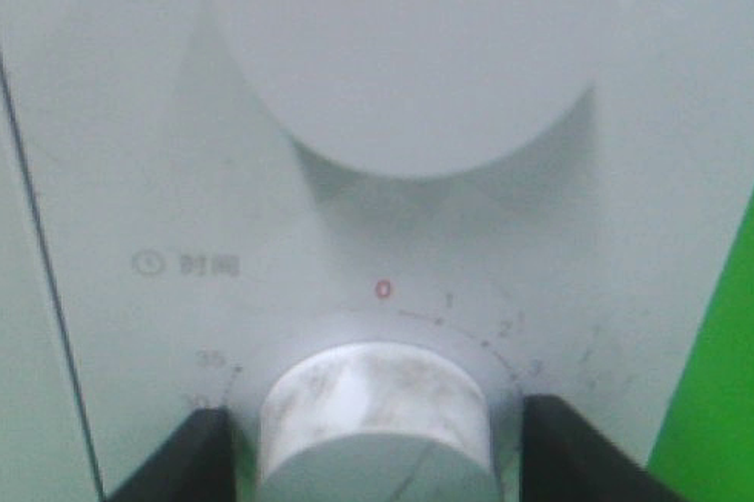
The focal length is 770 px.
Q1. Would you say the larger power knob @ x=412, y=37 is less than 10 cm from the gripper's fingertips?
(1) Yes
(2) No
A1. (1) Yes

